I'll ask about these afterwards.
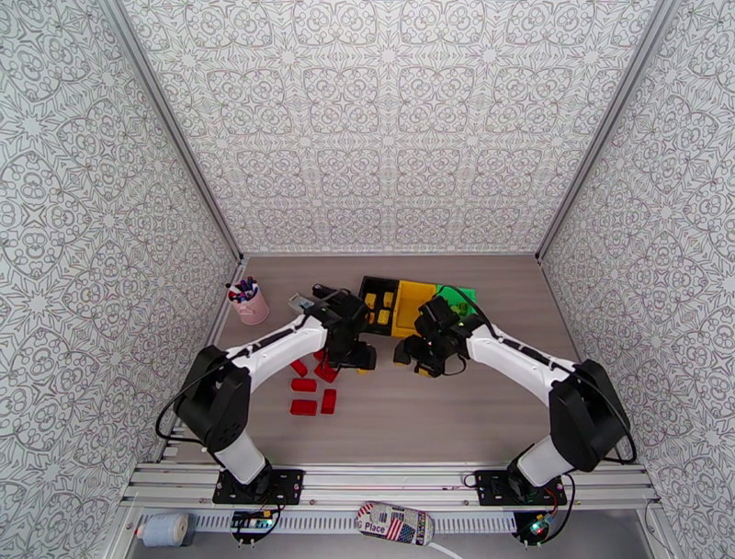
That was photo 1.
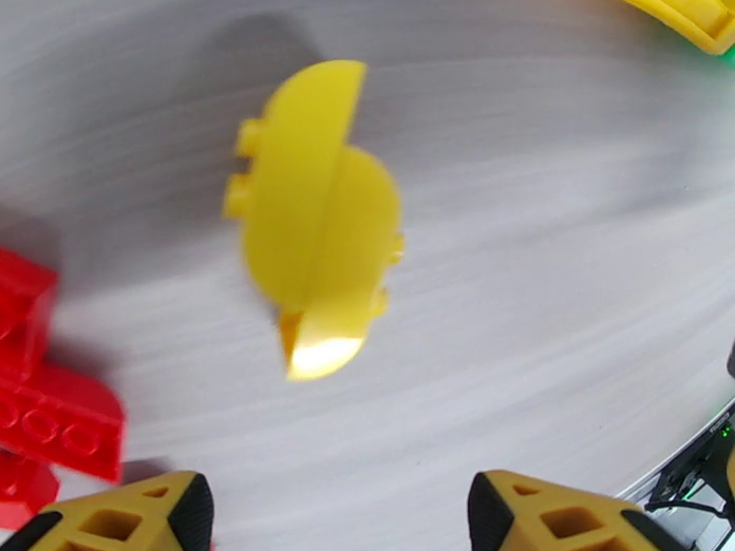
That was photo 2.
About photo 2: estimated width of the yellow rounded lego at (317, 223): 4.0 cm
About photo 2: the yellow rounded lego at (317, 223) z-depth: 10.6 cm
